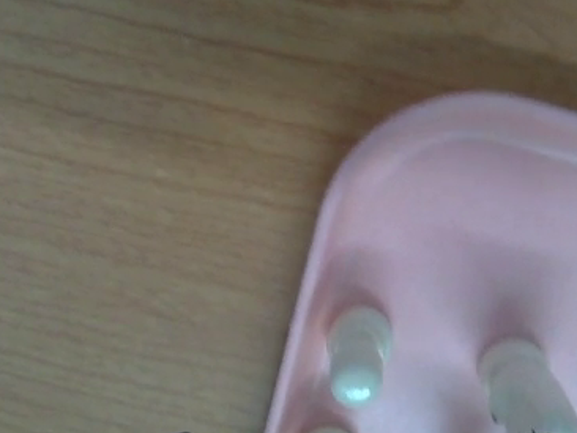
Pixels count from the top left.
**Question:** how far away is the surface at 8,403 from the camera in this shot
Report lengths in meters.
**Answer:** That's 0.170 meters.

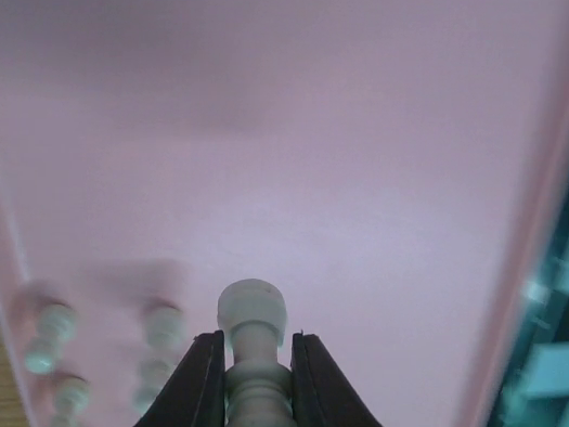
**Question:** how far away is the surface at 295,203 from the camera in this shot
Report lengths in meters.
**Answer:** That's 0.172 meters.

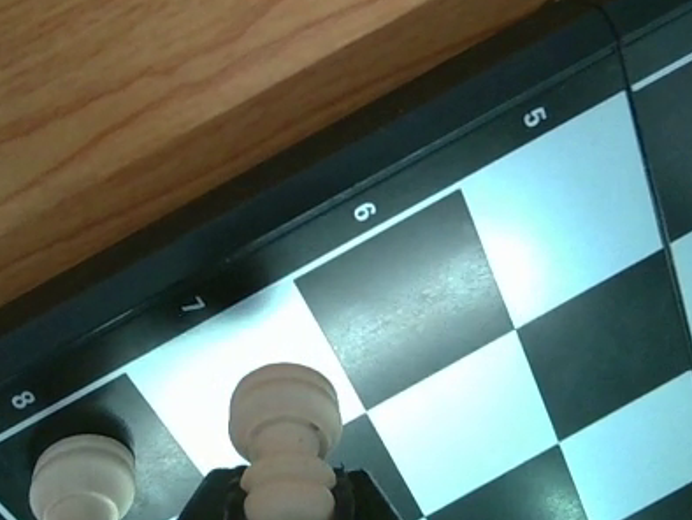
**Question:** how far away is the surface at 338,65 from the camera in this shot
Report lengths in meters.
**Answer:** That's 0.118 meters.

